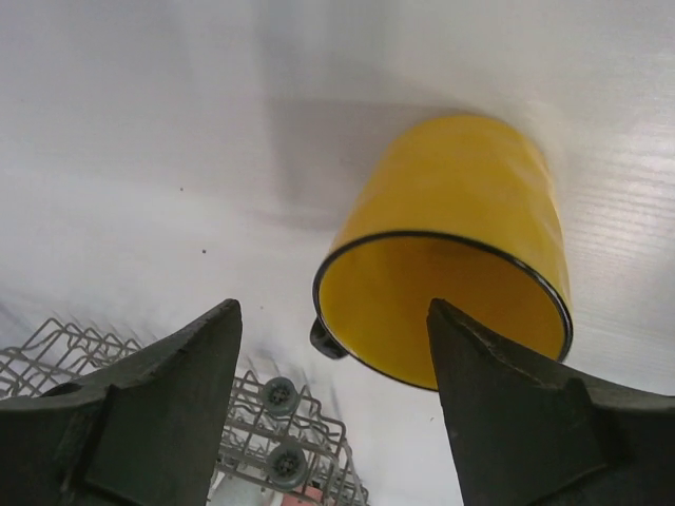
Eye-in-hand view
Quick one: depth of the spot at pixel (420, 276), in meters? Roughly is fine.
0.21 m
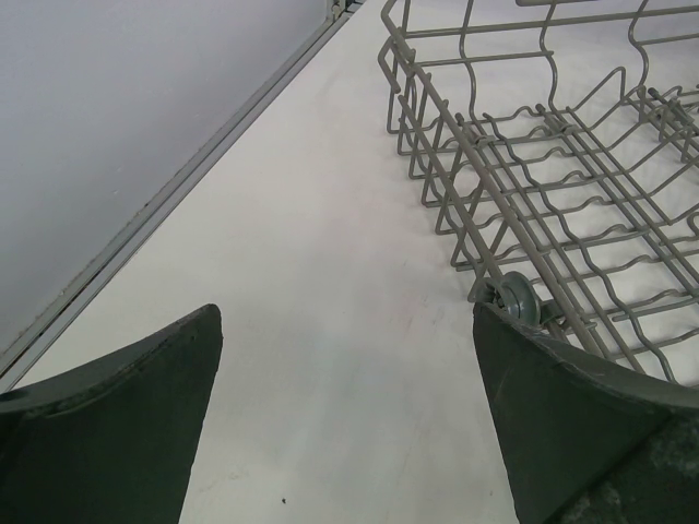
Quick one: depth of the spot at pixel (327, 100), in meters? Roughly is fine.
0.41 m
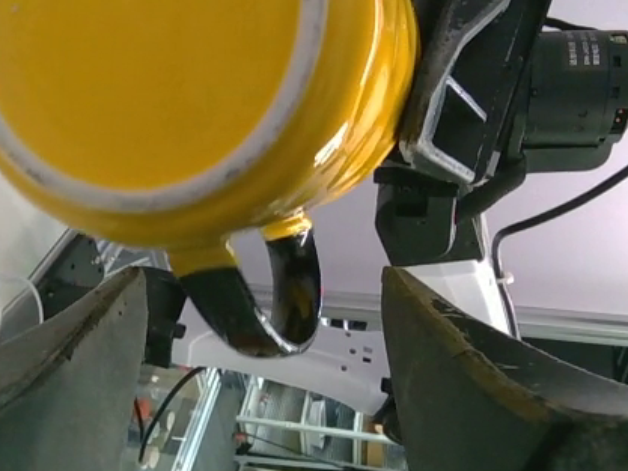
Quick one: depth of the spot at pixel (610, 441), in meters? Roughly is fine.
0.05 m
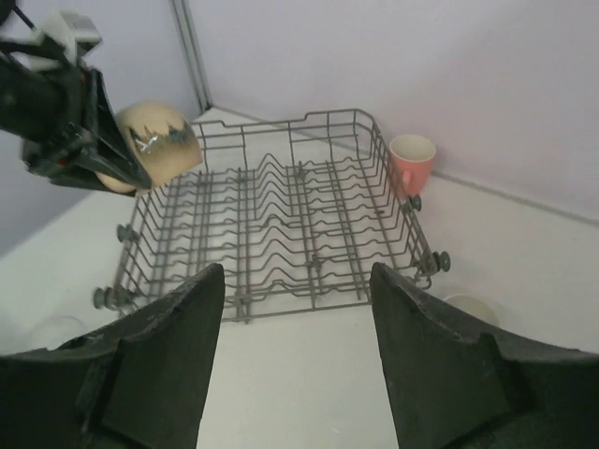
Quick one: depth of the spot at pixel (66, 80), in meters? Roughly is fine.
0.31 m
